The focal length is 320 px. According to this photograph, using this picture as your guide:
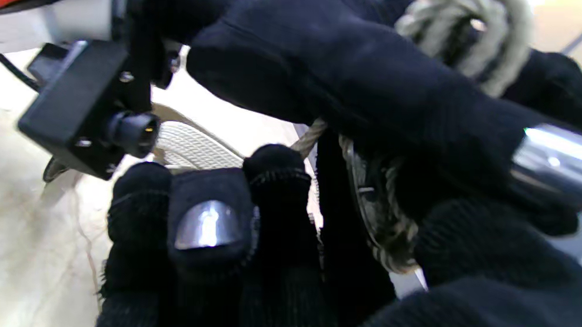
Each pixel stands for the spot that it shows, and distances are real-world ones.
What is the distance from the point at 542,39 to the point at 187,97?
1.632 feet

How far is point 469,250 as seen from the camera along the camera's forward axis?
0.221 feet

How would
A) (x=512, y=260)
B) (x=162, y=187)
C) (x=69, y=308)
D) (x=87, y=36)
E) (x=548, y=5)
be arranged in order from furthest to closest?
(x=548, y=5), (x=69, y=308), (x=87, y=36), (x=162, y=187), (x=512, y=260)

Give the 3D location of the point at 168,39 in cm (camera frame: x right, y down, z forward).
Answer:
(-5.6, -5.6, 14.3)

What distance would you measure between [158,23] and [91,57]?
0.034 m

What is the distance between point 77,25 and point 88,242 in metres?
0.161

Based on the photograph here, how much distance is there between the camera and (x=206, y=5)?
0.129 m

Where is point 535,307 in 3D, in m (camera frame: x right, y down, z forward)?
(0.041, 0.024, 0.055)

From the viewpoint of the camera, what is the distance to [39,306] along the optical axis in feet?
0.569

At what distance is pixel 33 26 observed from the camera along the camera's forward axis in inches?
4.66

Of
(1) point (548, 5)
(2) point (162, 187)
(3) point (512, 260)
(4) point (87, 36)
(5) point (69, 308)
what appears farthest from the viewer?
(1) point (548, 5)

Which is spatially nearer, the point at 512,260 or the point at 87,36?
the point at 512,260

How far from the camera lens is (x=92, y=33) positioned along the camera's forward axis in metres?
0.118

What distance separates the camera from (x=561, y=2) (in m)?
0.422

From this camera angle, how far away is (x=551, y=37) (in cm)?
41.6

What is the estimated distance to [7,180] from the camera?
20.4 cm

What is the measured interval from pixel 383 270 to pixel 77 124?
0.365 ft

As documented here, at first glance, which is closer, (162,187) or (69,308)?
(162,187)

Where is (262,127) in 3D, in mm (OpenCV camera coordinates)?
(-61, -76, 667)

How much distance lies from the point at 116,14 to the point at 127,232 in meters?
0.080

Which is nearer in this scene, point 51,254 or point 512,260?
point 512,260

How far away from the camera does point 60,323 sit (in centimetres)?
17.6

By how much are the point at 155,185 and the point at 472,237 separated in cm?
8.3
